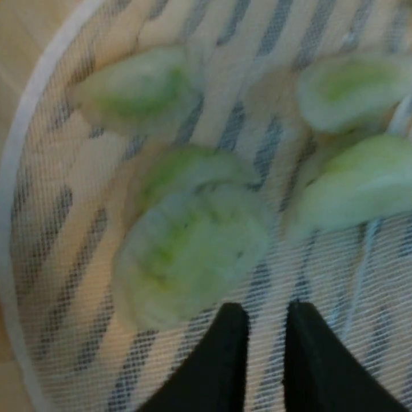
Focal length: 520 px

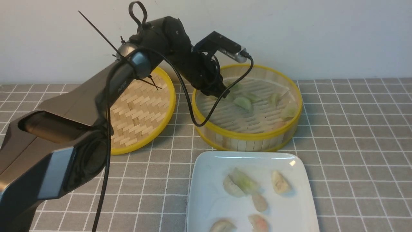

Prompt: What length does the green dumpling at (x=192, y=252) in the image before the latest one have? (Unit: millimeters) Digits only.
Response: 57

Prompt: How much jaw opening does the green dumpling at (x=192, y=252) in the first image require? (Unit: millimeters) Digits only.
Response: 35

